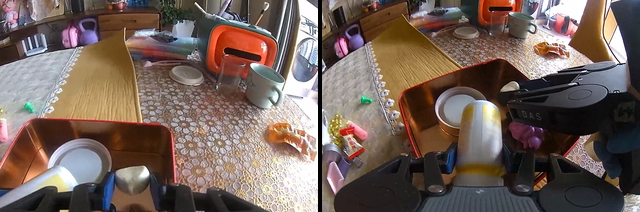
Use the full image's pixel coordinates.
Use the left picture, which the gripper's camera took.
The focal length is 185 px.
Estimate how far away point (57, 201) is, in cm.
8.1
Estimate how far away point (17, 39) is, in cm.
143.5
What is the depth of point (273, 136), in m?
0.259
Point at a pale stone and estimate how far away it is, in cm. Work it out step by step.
Pixel: (132, 178)
Edge pixels: (131, 166), (134, 195)
Apparent size = sqrt((134 - 131)^2 + (195 - 166)^2) = 29 px
True size: about 2.1 cm
Distance = focal length * true size / apparent size = 185 * 2.1 / 29 = 13.4 cm
